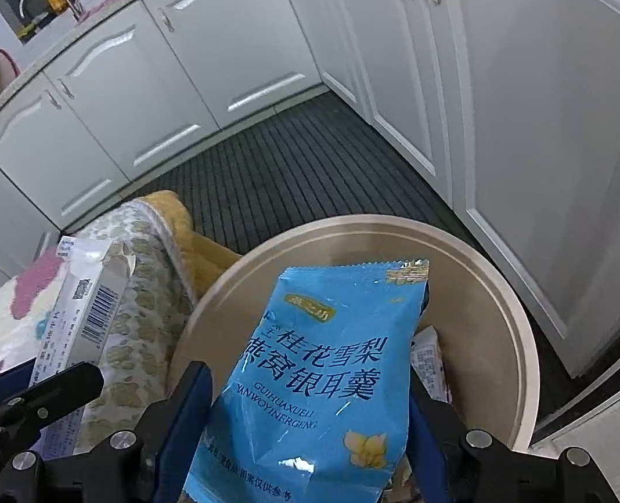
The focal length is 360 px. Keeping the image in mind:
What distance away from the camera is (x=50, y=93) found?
100.6 centimetres

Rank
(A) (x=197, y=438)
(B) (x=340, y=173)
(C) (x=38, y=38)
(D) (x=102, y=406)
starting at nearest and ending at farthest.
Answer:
(A) (x=197, y=438) < (D) (x=102, y=406) < (B) (x=340, y=173) < (C) (x=38, y=38)

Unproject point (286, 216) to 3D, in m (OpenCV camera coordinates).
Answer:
(-0.066, -0.100, 1.013)

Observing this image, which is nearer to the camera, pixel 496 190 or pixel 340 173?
pixel 496 190

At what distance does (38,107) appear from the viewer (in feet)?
3.33

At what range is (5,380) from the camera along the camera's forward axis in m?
0.13

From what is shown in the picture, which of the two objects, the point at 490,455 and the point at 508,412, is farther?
the point at 508,412

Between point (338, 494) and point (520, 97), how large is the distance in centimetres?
45.6

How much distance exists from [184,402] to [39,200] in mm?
1705

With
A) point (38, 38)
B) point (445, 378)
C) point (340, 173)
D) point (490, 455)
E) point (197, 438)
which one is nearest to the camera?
point (490, 455)

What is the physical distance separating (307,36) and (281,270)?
46.96 inches

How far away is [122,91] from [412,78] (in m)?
1.07

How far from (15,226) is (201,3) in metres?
1.14

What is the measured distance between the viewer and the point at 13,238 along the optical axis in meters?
1.08

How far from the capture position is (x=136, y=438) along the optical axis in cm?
6.8

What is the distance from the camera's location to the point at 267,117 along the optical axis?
4.653 ft

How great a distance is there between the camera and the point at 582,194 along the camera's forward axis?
325mm

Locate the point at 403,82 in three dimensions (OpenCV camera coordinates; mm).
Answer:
(198, -358, 680)

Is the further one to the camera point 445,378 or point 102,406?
point 445,378

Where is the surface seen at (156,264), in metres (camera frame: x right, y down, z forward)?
(-0.125, 0.010, 0.274)

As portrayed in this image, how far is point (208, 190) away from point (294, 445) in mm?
1231

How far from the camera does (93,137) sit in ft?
3.96

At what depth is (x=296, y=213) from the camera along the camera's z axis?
1.00m
